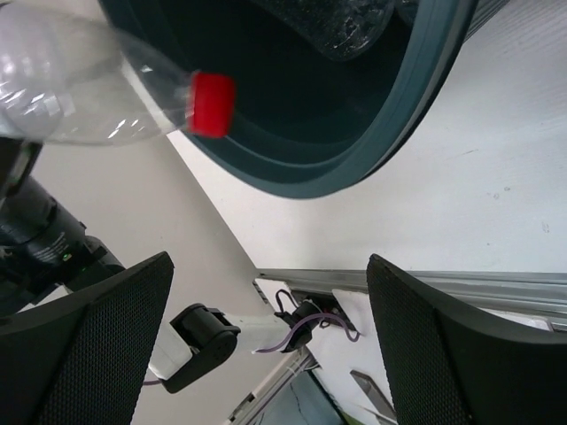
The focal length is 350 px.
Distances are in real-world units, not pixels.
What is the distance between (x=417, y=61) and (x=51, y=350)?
0.113 metres

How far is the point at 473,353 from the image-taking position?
65 millimetres

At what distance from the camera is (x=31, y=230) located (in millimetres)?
288

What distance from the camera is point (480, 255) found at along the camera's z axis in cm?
42.3

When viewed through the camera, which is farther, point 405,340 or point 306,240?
point 306,240

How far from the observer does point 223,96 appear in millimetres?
164

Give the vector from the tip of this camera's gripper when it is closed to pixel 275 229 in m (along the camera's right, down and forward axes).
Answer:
(-0.012, 0.011, 0.652)

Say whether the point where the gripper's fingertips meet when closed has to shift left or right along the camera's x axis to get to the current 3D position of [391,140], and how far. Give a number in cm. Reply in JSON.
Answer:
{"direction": "right", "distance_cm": 4.2}

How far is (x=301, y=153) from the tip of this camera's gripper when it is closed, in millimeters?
67

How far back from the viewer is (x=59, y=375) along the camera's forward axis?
0.075 m

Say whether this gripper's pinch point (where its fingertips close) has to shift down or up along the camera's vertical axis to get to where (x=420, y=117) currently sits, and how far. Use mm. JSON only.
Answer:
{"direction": "up", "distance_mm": 49}

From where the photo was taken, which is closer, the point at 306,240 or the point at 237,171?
the point at 237,171

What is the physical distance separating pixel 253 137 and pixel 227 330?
415 mm

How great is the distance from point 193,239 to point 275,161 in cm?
89.7

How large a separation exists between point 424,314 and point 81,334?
0.085m

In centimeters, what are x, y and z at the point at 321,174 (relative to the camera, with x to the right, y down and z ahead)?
(1.7, -1.9, 15.4)

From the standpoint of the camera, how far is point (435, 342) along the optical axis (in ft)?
0.266

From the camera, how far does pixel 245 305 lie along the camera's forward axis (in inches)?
43.93

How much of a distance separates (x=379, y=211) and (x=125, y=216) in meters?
0.725

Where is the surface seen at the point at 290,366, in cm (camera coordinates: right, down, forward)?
(2.1, 48.0, 111.9)

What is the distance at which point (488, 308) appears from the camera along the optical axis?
0.466m

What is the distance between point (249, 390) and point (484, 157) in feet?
3.217

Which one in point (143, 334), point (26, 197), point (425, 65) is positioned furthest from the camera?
point (26, 197)

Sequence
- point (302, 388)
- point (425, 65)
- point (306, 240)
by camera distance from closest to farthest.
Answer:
1. point (425, 65)
2. point (306, 240)
3. point (302, 388)

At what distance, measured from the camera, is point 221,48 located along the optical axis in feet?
0.787

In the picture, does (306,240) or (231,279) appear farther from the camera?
(231,279)

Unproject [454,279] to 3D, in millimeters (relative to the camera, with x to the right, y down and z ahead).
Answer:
(237, 86, 480)
